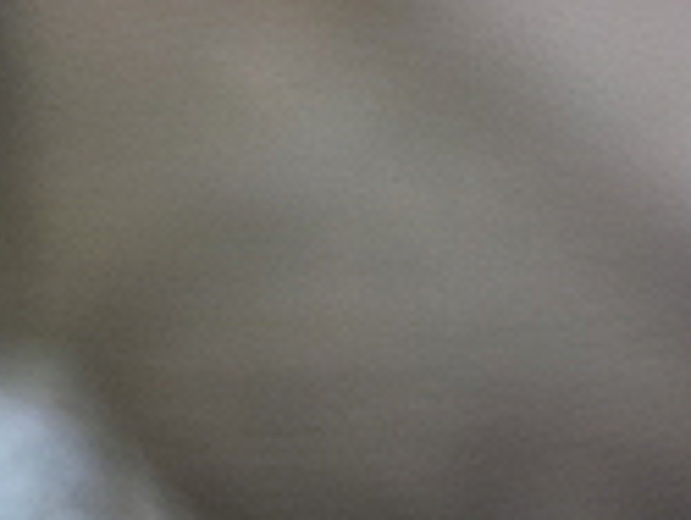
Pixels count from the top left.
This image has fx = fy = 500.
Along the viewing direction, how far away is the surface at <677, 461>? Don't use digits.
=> Seven inches
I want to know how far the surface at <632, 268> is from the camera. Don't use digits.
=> Six inches
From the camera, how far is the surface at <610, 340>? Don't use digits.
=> Seven inches
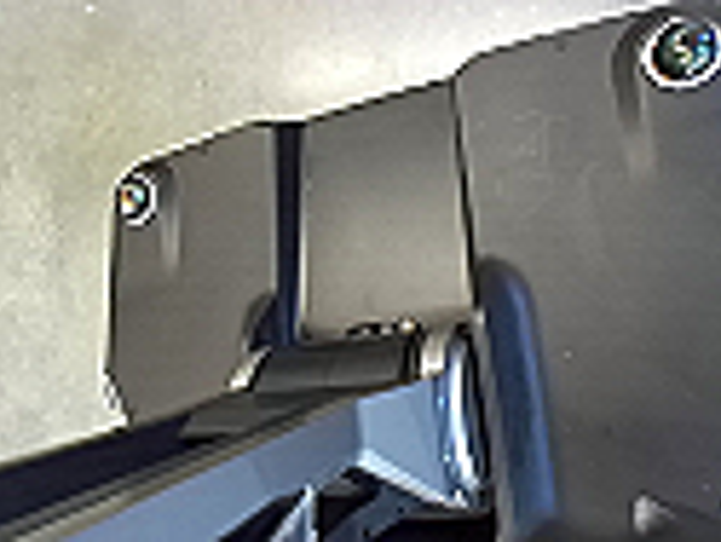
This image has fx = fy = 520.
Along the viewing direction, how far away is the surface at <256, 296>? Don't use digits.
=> Twenty inches
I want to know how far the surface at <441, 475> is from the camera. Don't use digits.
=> Twelve inches
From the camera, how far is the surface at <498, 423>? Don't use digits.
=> Fourteen inches
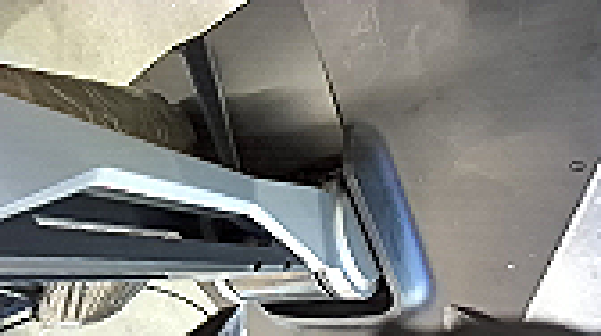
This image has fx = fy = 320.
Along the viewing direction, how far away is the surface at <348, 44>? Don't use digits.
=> Thirteen inches
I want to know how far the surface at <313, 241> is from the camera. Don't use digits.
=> Eleven inches
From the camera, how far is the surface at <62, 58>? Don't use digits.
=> Thirty-nine inches
